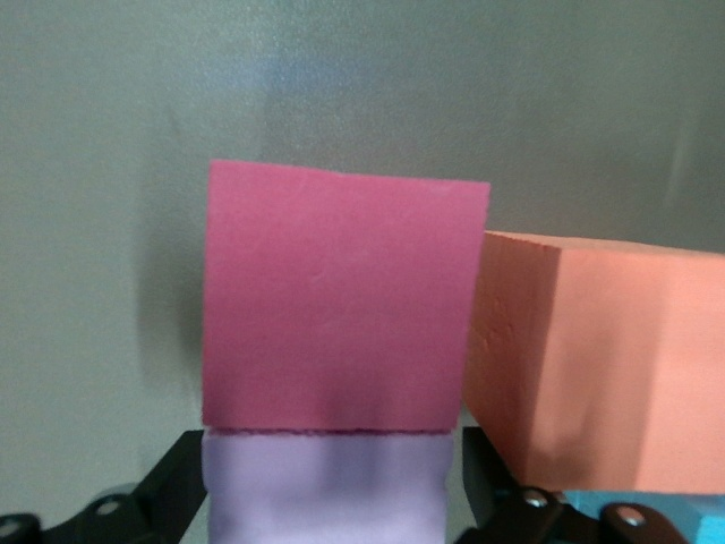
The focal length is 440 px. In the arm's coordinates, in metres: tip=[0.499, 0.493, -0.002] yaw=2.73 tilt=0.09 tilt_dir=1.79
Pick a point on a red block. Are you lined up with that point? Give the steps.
Red block: pixel (341, 306)
Spot straight below the gripper: (336, 427)
Offset right in the image ~ 0.003 m
Offset up in the image ~ 0.065 m
Image right, in the arm's axes = (cos(yaw), sin(yaw)) = (cos(2.73), sin(2.73)) = (-0.916, 0.400)
Image up, in the arm's axes = (-sin(yaw), cos(yaw)) = (-0.400, -0.916)
Move = offset right * image right + offset up * image up = 0.003 * (-0.916, 0.400) + 0.065 * (-0.400, -0.916) = (-0.029, -0.058) m
New position = tip + move = (0.499, 0.493) + (-0.029, -0.058) = (0.470, 0.435) m
Length of the move = sqrt((-0.029)**2 + (-0.058)**2) = 0.065 m
Lined up (within 0.02 m)? 0.065 >= 0.02, so no
